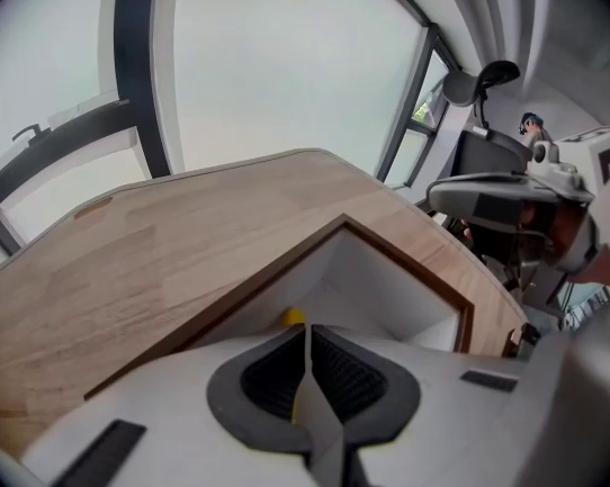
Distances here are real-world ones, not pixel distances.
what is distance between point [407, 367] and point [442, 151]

244.1 centimetres

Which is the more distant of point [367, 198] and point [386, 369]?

point [367, 198]

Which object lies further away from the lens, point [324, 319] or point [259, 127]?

point [259, 127]

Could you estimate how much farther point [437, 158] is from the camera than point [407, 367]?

154.5 centimetres

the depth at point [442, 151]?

151.6 centimetres

